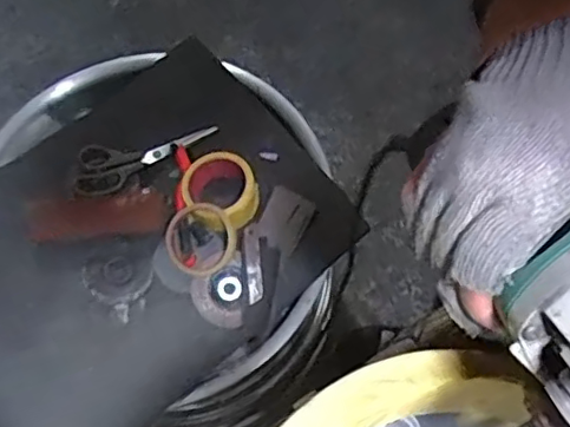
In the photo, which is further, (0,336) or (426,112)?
(426,112)

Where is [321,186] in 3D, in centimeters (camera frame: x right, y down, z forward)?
(4.6, -3.3, 84.3)

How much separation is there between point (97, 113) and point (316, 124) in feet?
1.674

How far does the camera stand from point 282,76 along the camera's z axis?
1.322 m

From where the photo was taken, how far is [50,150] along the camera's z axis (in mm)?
844

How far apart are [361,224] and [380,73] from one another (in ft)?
1.865

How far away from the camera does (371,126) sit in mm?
1270

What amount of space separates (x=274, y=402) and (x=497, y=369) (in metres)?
0.781

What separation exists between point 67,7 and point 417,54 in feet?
2.227

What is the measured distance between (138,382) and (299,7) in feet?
2.814

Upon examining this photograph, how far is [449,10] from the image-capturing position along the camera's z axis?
132.3 cm

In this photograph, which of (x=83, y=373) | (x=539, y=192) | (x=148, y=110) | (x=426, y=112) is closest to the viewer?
(x=539, y=192)

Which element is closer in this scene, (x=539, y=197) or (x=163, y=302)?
(x=539, y=197)

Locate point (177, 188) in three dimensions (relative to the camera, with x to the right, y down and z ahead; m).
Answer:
(-0.132, -0.031, 0.823)

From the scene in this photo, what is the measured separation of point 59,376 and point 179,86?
0.393 metres

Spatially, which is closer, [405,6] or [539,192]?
[539,192]

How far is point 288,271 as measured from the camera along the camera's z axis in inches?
31.77

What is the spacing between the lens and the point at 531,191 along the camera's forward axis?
0.260m

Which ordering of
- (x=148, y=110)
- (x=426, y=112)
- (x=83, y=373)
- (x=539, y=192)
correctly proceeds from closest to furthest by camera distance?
(x=539, y=192) → (x=83, y=373) → (x=148, y=110) → (x=426, y=112)

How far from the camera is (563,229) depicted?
26.8cm

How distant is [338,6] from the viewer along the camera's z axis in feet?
4.401

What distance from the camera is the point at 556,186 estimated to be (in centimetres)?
26.0

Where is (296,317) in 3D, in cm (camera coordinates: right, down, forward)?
(1.4, 12.3, 79.2)
